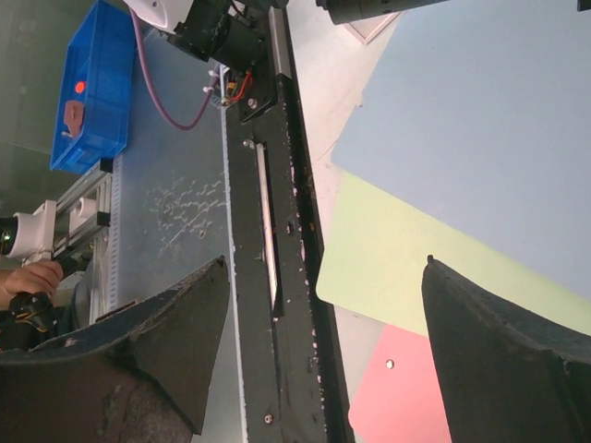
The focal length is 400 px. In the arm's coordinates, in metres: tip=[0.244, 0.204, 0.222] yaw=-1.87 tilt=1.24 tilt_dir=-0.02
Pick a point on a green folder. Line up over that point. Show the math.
Green folder: at (384, 239)
Going straight down, the gripper lands at: (492, 295)
Gap right in the picture ≈ -0.096 m
Gap up in the picture ≈ 0.056 m
Picture right, in the arm's axes = (cos(yaw), sin(yaw)) = (cos(-1.87), sin(-1.87)) = (-0.295, -0.956)
Picture up, in the arm's axes = (-sin(yaw), cos(yaw)) = (0.956, -0.295)
Move = gap right × picture right + gap up × picture up = -0.096 × (-0.295, -0.956) + 0.056 × (0.956, -0.295) = (0.082, 0.075) m
Goal = tip + move = (0.244, 0.204) + (0.082, 0.075) = (0.326, 0.279) m
Length of the move = √(0.082² + 0.075²) = 0.111 m
Already lined up (within 0.02 m)? 0.111 ≥ 0.02, so no
